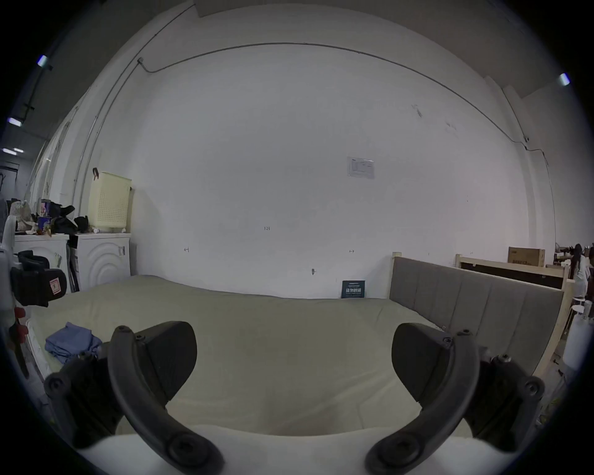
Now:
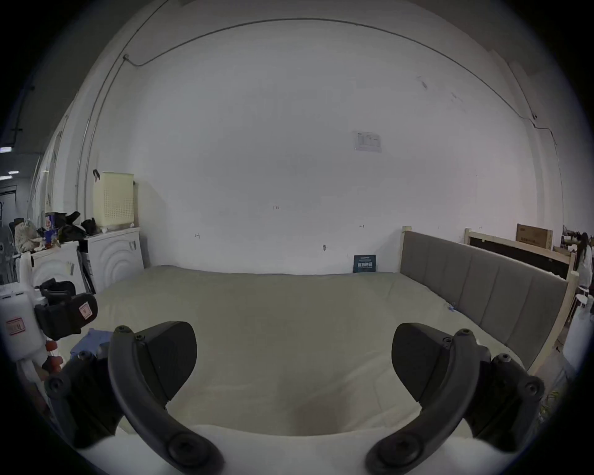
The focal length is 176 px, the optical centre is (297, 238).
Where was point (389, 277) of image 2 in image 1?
[378, 303]
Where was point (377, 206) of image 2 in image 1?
[368, 232]
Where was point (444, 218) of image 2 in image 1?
[435, 244]
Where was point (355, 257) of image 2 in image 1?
[344, 282]
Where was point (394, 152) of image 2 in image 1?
[386, 179]
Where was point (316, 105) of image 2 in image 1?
[313, 130]
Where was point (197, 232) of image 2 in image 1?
[186, 245]
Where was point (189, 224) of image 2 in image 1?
[179, 237]
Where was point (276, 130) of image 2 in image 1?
[273, 152]
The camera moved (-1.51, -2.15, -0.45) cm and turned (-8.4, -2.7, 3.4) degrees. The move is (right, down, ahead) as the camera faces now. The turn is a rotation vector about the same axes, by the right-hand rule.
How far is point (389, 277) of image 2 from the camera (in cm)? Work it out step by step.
Same point in image 1: (378, 303)
Lens distortion: too large to triangulate
Estimated depth ~ 105.5 cm
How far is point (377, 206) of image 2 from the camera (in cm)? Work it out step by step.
Same point in image 1: (368, 232)
Lens distortion: too large to triangulate
Estimated depth ~ 117.9 cm
